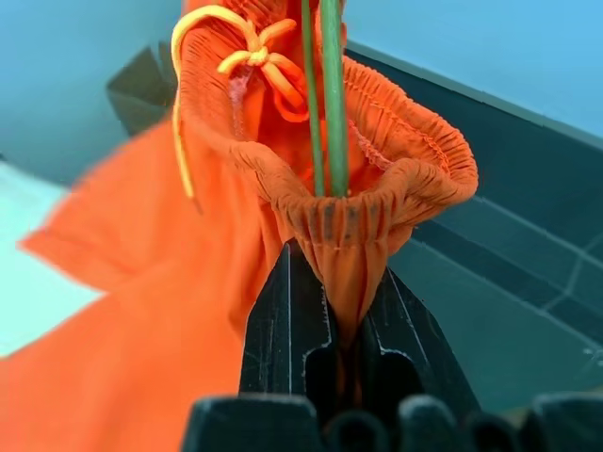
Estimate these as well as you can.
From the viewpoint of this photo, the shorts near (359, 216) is 6.2 cm away.
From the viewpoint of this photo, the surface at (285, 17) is 13.0 cm away.
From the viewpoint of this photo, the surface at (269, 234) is 11.6 cm away.
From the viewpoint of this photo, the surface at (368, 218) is 6.2 cm away.
